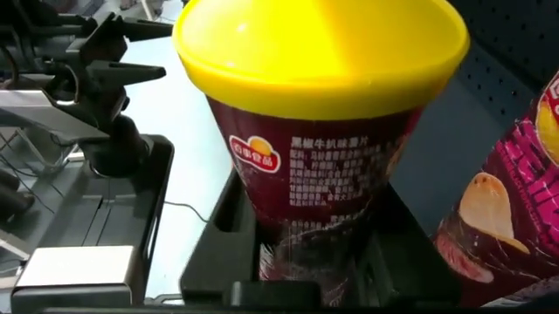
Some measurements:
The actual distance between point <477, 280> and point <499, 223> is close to 0.048 m.
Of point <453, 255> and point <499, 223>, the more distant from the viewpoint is point <453, 255>.
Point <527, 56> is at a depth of 0.294 m.
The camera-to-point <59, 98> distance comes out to 0.340 m.
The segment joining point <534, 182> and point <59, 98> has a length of 0.441 m.
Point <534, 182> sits 0.132 m from the camera.
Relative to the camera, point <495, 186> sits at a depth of 0.156 m.
